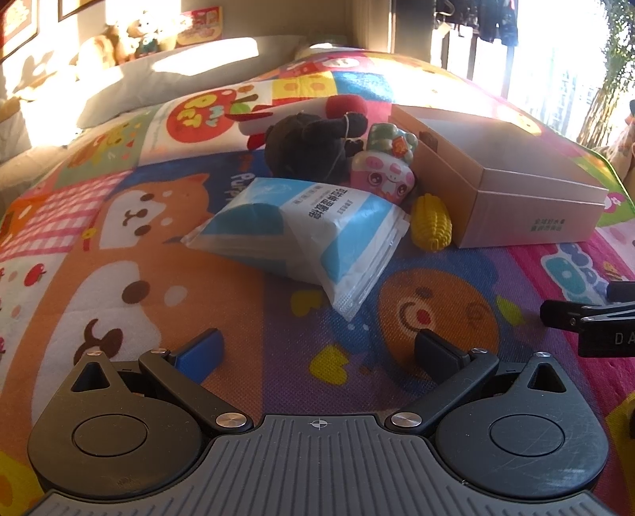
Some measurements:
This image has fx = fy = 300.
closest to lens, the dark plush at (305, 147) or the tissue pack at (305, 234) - the tissue pack
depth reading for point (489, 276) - 18.5 cm
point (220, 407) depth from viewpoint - 6.3 cm
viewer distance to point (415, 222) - 19.9 cm
